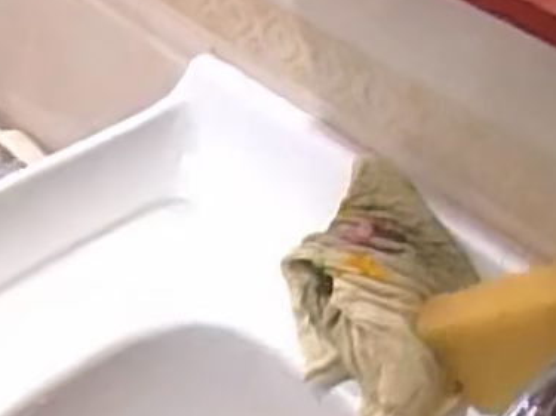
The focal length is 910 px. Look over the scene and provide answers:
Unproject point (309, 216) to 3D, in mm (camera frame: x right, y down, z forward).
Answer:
(25, 5, 675)

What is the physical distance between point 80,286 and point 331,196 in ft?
0.627

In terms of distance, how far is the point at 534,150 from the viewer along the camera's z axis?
0.559 m

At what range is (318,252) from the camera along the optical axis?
60.9cm

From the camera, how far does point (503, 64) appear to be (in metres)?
0.536

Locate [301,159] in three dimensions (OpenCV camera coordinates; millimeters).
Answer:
(19, -37, 682)

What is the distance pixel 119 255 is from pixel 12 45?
439mm

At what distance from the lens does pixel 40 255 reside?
27.51 inches

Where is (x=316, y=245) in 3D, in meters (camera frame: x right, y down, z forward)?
(0.028, 0.023, 0.612)

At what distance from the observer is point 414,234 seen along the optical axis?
1.976ft

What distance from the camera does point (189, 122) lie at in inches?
28.78

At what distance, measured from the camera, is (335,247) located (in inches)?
23.82

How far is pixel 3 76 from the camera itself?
1.089m

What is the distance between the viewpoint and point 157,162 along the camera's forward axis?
0.710 meters

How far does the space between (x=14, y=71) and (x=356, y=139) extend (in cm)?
55.3
